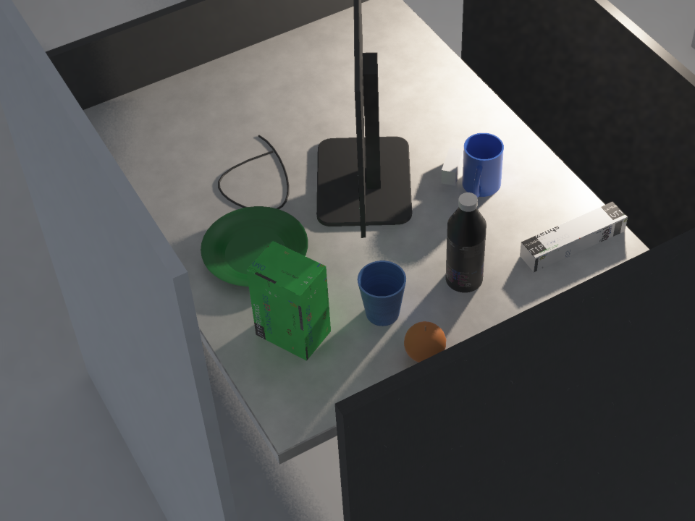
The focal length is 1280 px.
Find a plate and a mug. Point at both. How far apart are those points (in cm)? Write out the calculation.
Plate: at (248, 240), depth: about 224.1 cm
Mug: at (482, 164), depth: about 223.5 cm
Offset across the image: about 43.1 cm
Depth offset = 224.1 - 223.5 = 0.6 cm
Total distance = sqrt(offset across the image^2 + depth offset^2) = sqrt(43.1^2 + 0.6^2) = 43.1 cm
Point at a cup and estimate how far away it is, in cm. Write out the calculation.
Pixel: (381, 291)
Edges: (381, 260), (381, 325)
Span in the image = 325 - 260 = 65 px
Physical span: about 10.7 cm
Distance = focal length * physical span / span in the image = 1280 * 10.7 / 65 = 210.7 cm
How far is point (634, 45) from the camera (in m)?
2.33
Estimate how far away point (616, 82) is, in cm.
243.7
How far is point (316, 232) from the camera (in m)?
2.25
